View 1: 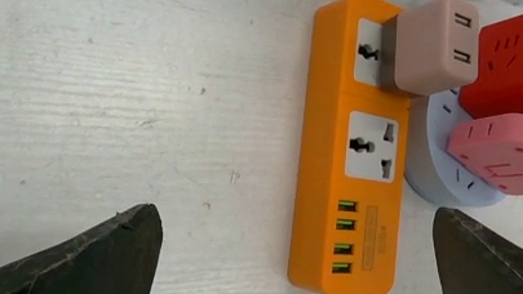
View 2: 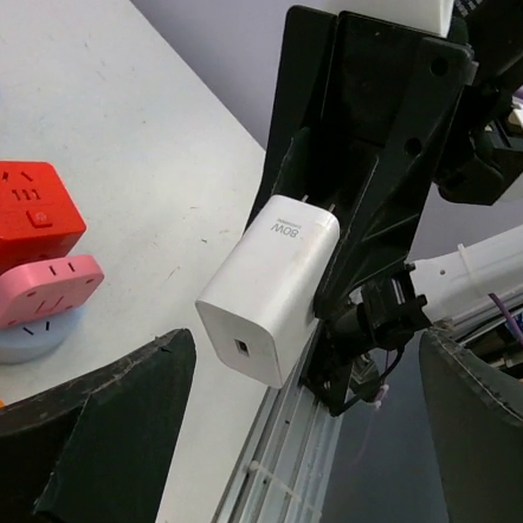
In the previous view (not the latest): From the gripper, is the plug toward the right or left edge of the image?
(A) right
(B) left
A
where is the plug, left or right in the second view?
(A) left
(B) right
A
